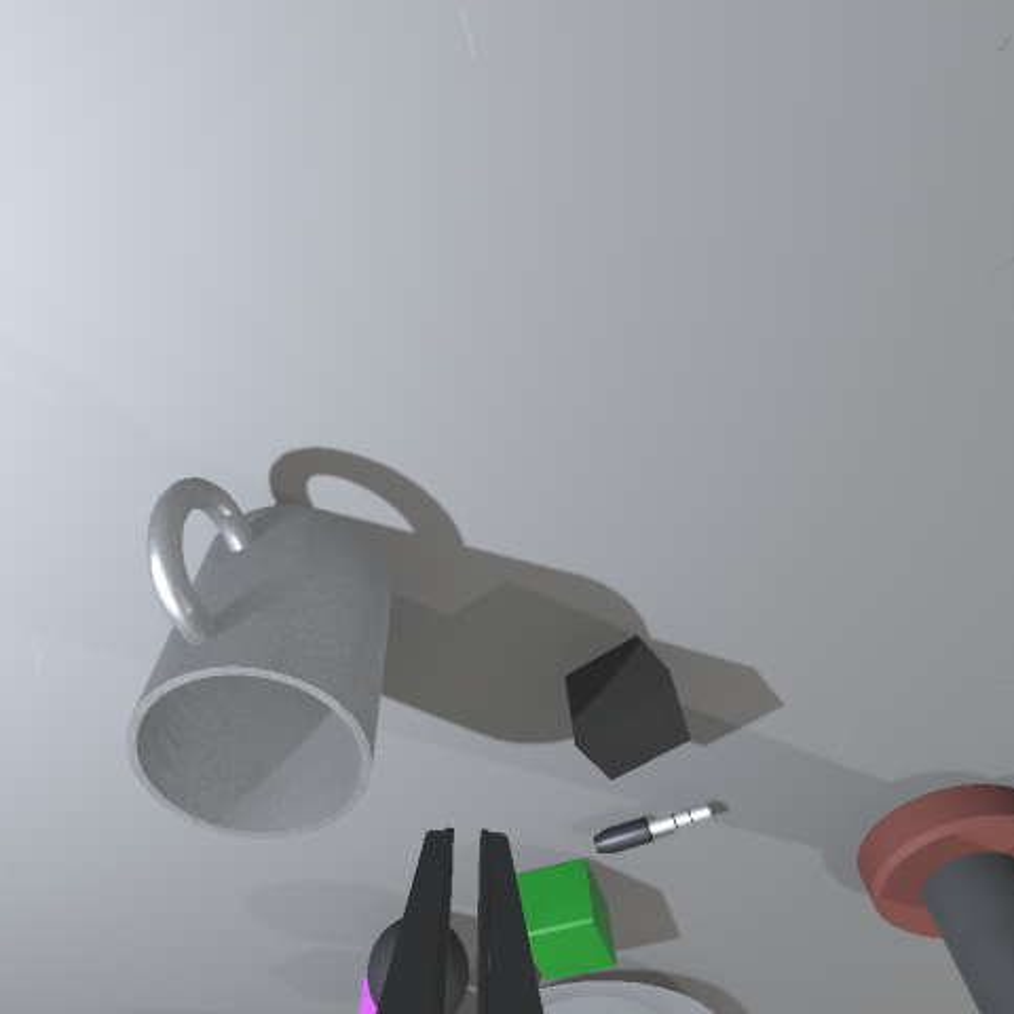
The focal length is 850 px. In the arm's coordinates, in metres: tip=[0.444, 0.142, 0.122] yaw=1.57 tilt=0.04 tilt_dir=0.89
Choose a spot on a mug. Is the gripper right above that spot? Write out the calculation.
Mug: at (275, 624)
Spot straight below the gripper: (464, 399)
Offset right in the picture ≈ -0.055 m
Offset up in the picture ≈ -0.043 m
Picture right, in the arm's axes = (cos(yaw), sin(yaw)) = (cos(1.57), sin(1.57)) = (0.001, 1.000)
Picture up, in the arm's axes = (-sin(yaw), cos(yaw)) = (-1.000, 0.001)
Move = offset right × picture right + offset up × picture up = -0.055 × (0.001, 1.000) + (-0.043) × (-1.000, 0.001) = (0.043, -0.055) m
Target = tip + move = (0.444, 0.142) + (0.043, -0.055) = (0.487, 0.087) m
Distance to move = √(0.043² + (-0.055)²) = 0.070 m
Lined up (within 0.02 m)? 0.070 ≥ 0.02, so no
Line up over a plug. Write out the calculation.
Plug: at (645, 829)
Spot straight below the gripper: (464, 399)
Offset right in the picture ≈ 0.088 m
Offset up in the picture ≈ -0.209 m
Picture right, in the arm's axes = (cos(yaw), sin(yaw)) = (cos(1.57), sin(1.57)) = (0.001, 1.000)
Picture up, in the arm's axes = (-sin(yaw), cos(yaw)) = (-1.000, 0.001)
Move = offset right × picture right + offset up × picture up = 0.088 × (0.001, 1.000) + (-0.209) × (-1.000, 0.001) = (0.209, 0.088) m
Target = tip + move = (0.444, 0.142) + (0.209, 0.088) = (0.653, 0.230) m
Distance to move = √(0.209² + 0.088²) = 0.227 m
Lined up already (within 0.02 m)? 0.227 ≥ 0.02, so no
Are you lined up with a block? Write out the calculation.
Block: at (624, 708)
Spot straight below the gripper: (464, 399)
Offset right in the picture ≈ 0.062 m
Offset up in the picture ≈ -0.110 m
Picture right, in the arm's axes = (cos(yaw), sin(yaw)) = (cos(1.57), sin(1.57)) = (0.001, 1.000)
Picture up, in the arm's axes = (-sin(yaw), cos(yaw)) = (-1.000, 0.001)
Move = offset right × picture right + offset up × picture up = 0.062 × (0.001, 1.000) + (-0.110) × (-1.000, 0.001) = (0.110, 0.062) m
Target = tip + move = (0.444, 0.142) + (0.110, 0.062) = (0.554, 0.204) m
Distance to move = √(0.110² + 0.062²) = 0.126 m
Lined up (within 0.02 m)? 0.126 ≥ 0.02, so no
